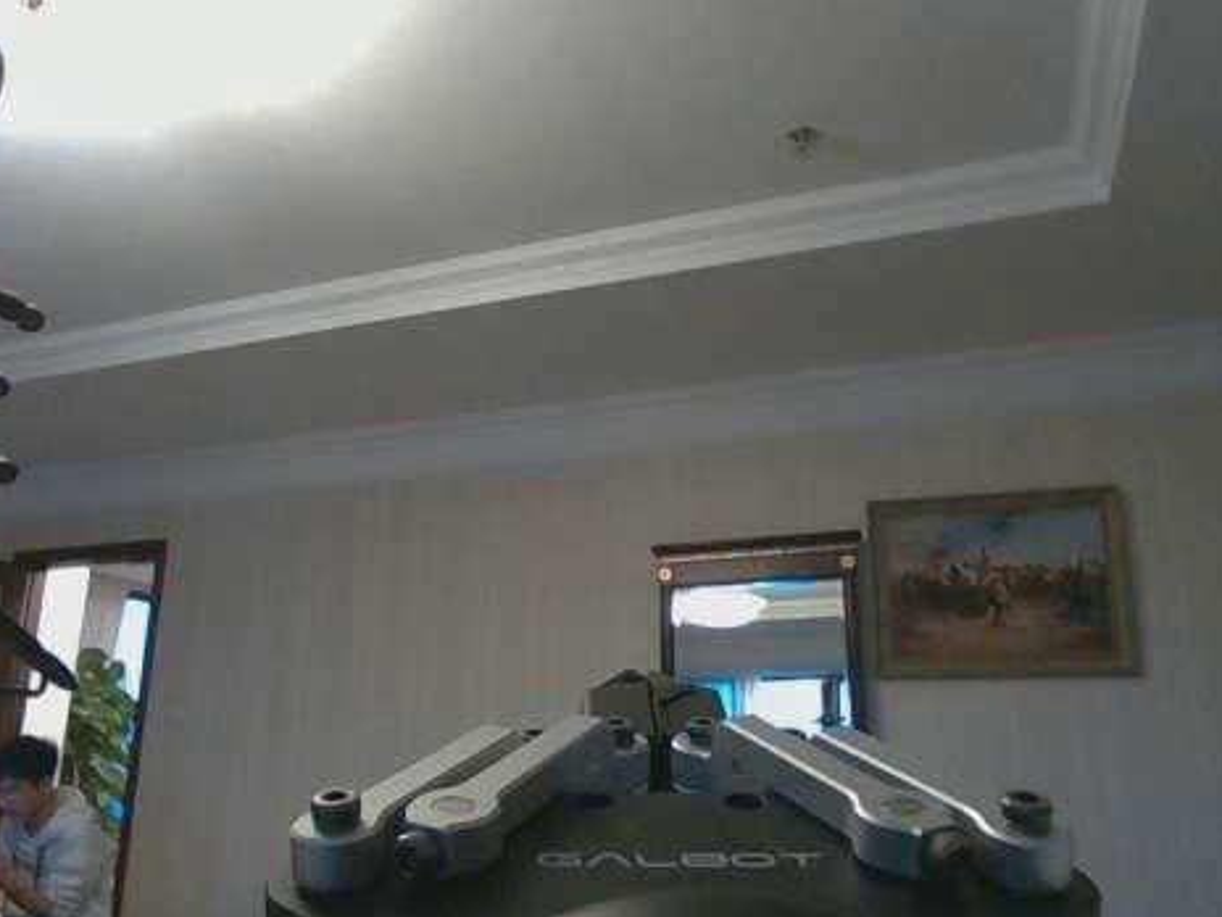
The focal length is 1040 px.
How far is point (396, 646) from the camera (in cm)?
417.5
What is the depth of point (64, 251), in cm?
321.6
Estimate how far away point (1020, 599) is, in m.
3.385
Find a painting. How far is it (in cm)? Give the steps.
Pixel: (994, 583)
Endpoints: (879, 593), (1129, 580)
Size in pixels = √((1129 − 879)² + (593 − 580)²) = 250 px
Actual size ≈ 78.3 cm
Distance = focal length × actual size ÷ size in pixels = 1040 × 78.3 ÷ 250 = 325.7 cm
